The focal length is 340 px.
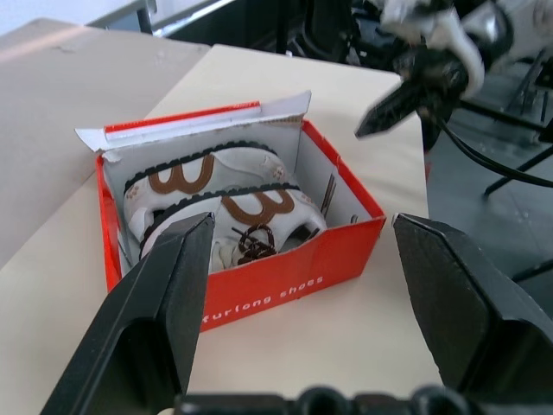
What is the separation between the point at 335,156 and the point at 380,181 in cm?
11.4

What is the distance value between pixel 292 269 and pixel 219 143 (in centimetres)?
15.0

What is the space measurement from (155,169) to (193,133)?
47mm

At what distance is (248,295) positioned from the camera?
252mm

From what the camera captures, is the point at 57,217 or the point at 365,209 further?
the point at 57,217

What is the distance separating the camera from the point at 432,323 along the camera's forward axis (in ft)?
0.26

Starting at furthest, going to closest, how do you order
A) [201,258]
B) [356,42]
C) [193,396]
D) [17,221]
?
[356,42]
[17,221]
[201,258]
[193,396]

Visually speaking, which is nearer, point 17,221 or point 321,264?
point 321,264

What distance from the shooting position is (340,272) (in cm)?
28.7

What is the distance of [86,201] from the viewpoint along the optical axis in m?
0.35

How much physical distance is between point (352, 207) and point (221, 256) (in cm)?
11.6

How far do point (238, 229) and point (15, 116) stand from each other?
398 mm

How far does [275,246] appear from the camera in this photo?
10.37 inches

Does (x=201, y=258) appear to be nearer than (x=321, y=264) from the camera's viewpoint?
Yes

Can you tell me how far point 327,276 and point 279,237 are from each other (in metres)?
0.06

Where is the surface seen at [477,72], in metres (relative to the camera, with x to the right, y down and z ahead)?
(0.165, -0.110, 0.274)

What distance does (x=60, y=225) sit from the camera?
13.03 inches

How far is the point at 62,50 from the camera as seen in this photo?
601 millimetres

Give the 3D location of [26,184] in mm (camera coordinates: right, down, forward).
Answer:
(-273, -24, 367)

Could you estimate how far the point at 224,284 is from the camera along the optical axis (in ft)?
0.75

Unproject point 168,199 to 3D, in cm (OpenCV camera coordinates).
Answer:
(-9.2, -0.6, 29.1)

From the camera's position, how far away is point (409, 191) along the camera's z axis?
38.5 cm

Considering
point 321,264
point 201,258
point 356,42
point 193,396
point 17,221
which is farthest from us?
point 356,42
